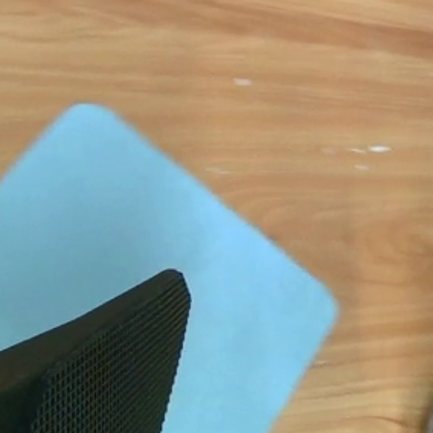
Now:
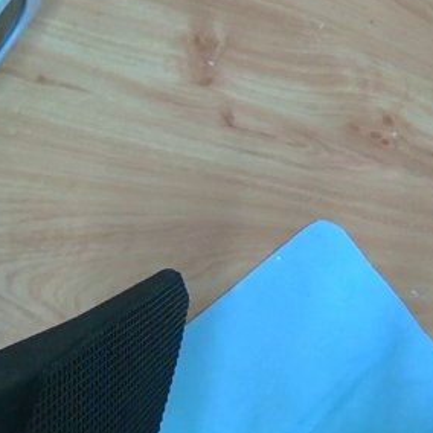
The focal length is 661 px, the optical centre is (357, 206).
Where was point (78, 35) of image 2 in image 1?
out of view
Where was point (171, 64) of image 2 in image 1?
out of view
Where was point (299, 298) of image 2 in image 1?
[70, 202]
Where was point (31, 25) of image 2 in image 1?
out of view
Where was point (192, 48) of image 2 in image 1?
out of view
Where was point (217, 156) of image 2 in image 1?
out of view
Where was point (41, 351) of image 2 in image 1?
on the gripper
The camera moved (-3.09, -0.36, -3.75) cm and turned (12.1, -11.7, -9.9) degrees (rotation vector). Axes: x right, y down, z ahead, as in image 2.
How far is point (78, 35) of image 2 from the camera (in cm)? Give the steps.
In image 1: out of view, so can't triangulate
Depth by eye ≈ 27.6 cm
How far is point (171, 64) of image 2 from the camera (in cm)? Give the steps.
In image 1: out of view, so can't triangulate
Depth by eye ≈ 28.8 cm
